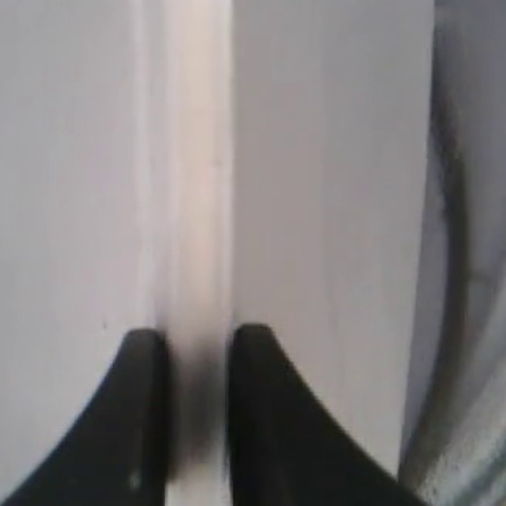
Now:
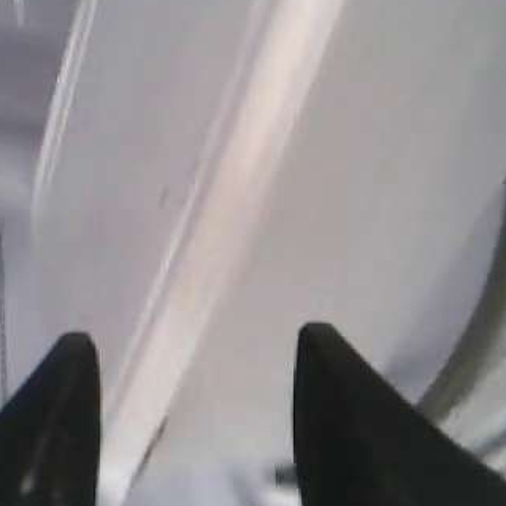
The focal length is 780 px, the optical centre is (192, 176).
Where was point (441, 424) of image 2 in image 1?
[417, 491]
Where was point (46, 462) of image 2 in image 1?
on the gripper
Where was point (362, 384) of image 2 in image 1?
on the gripper
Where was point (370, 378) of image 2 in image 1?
on the gripper
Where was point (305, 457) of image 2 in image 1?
on the gripper
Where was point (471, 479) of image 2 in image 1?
on the gripper
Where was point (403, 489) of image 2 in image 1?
on the gripper
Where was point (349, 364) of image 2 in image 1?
on the gripper
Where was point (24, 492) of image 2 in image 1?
on the gripper
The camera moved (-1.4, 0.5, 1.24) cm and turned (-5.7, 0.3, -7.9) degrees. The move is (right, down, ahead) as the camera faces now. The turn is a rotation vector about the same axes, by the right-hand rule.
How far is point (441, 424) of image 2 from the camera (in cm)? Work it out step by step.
Same point in image 1: (417, 491)
Lens distortion: small
With the camera's turn undone = (417, 491) rotated by (5.7, -0.3, 7.9) degrees = (366, 430)
Disparity in x = 366 − 441 = -75 px
Pixels from centre = 366 − 192 = 174 px
Depth = (focal length × move right − pixels from centre × move ahead) ÷ disparity = (780 × (-1.4) − 174 × 1.24) ÷ (-75) = (-1092 − 215.76) ÷ (-75) = -1307.76 ÷ (-75) = 17.4 cm
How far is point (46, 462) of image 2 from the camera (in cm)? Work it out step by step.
Same point in image 1: it moves with the camera, so can't triangulate
Estimated depth ≈ 9.0 cm
